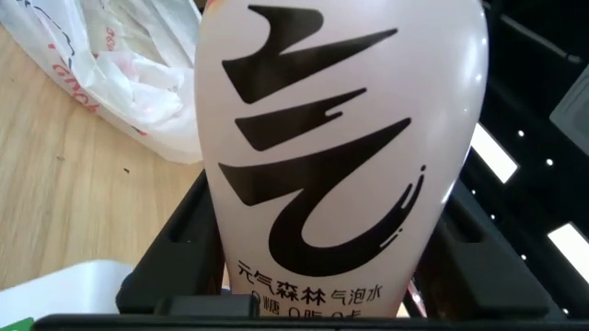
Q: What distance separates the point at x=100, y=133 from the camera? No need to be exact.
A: Around 0.26 metres.
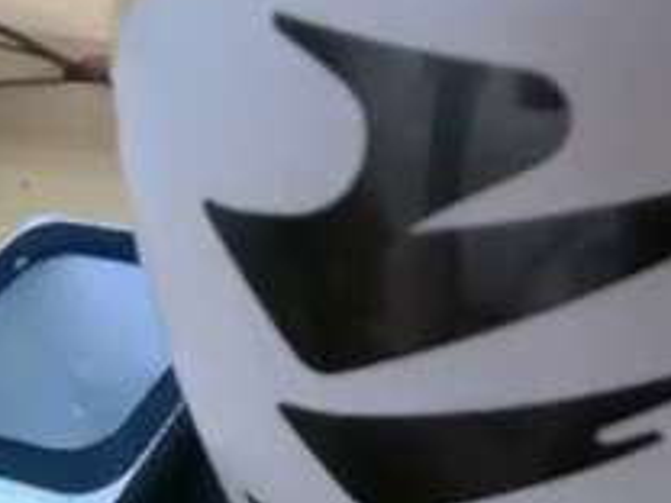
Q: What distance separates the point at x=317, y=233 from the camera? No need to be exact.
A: Around 0.06 metres.
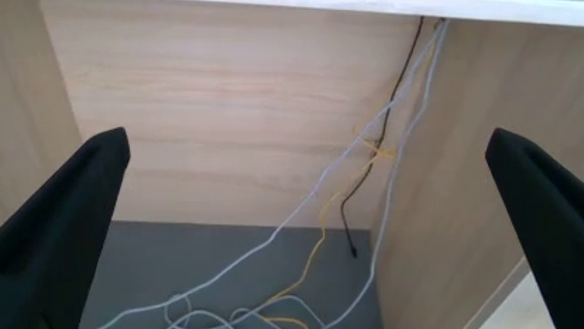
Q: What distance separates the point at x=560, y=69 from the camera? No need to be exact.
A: Around 0.57 metres.
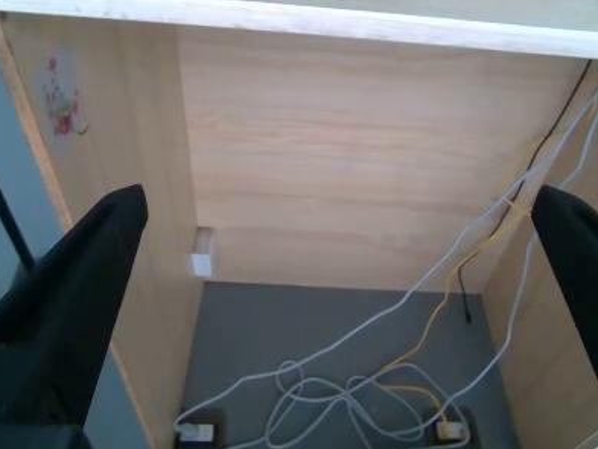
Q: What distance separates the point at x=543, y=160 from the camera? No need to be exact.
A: Around 1.04 metres.
